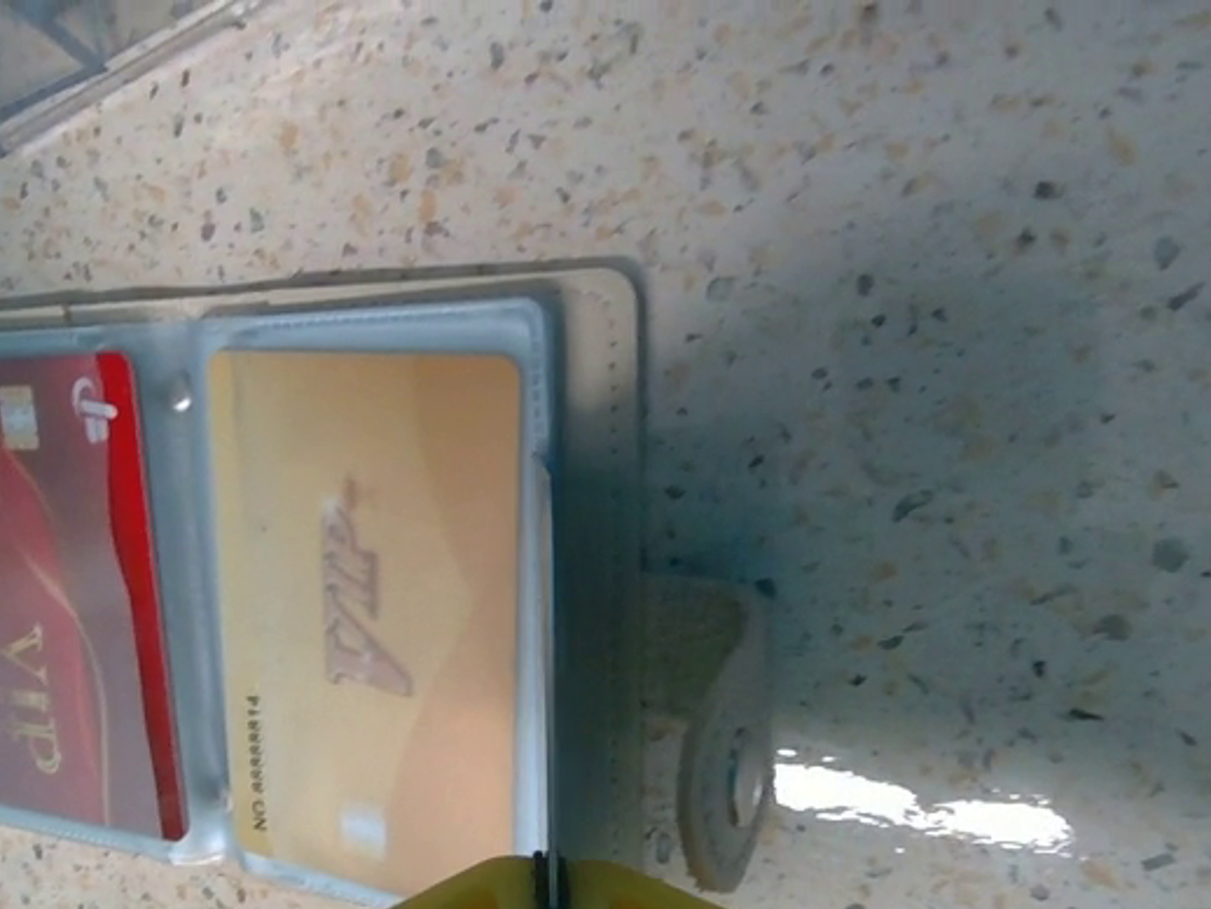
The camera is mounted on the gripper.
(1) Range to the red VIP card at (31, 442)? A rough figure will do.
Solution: about 16 cm
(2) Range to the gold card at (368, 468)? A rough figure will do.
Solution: about 13 cm
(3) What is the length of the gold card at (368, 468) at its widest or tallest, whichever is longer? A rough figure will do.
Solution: about 8 cm
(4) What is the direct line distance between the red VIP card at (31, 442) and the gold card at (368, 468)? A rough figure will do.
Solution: about 7 cm
